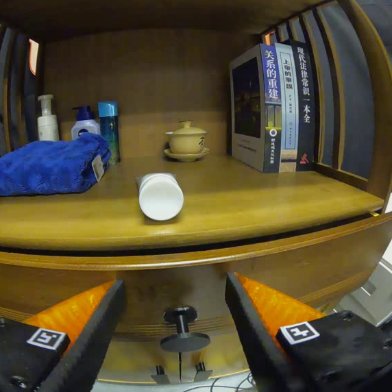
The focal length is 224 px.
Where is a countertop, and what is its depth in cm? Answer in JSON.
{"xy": [249, 204], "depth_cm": 22.4}
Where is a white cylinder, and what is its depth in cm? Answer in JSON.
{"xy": [160, 195], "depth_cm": 18.8}
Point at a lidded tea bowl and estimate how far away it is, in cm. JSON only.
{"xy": [186, 140], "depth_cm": 41.1}
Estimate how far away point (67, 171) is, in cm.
25.7
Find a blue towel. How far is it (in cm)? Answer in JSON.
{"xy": [47, 167], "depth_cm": 25.7}
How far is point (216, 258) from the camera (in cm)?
13.9
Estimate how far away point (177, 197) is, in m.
0.190
